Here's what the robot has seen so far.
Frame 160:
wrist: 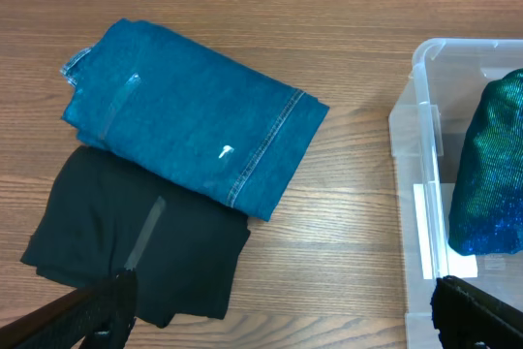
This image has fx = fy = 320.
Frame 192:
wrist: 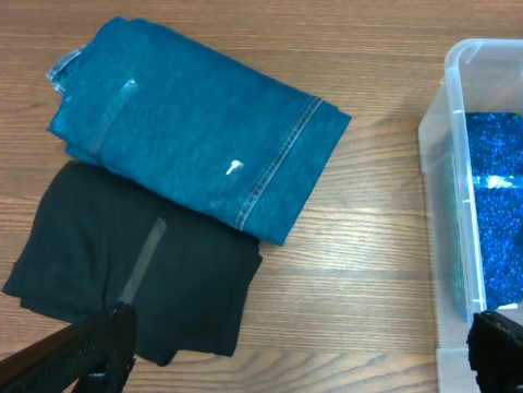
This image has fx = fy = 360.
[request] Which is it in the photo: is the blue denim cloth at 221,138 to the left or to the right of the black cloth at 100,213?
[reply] right
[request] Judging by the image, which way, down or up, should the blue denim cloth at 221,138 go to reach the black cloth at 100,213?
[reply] down
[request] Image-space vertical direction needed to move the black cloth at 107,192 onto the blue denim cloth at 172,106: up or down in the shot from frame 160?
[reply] up
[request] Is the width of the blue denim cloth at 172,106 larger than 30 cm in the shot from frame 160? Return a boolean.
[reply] false
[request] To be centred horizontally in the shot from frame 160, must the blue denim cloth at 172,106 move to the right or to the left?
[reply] right
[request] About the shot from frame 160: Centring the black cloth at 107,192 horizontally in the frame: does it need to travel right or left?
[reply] right
